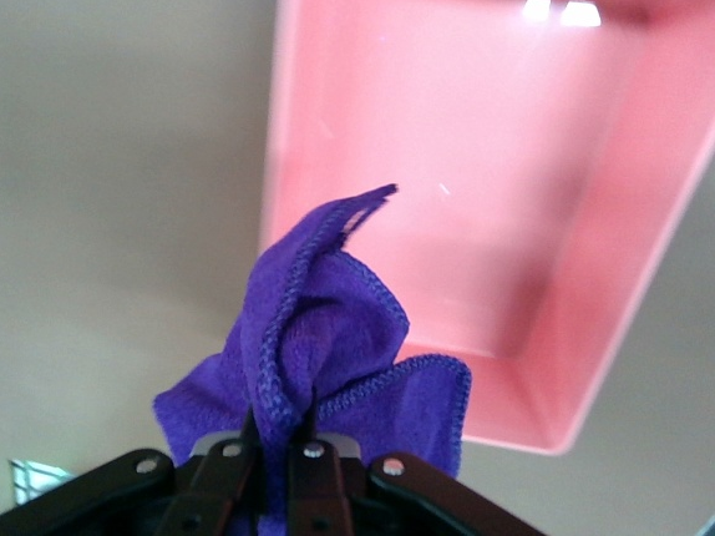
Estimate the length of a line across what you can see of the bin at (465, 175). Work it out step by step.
True size ~ 25.5 cm
Edge pixels: (265, 175), (683, 211)
Size in the image = sqrt((683 - 265)**2 + (211 - 175)**2) = 420 px
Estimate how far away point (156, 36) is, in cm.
36.7
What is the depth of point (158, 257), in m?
0.449
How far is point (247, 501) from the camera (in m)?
0.108
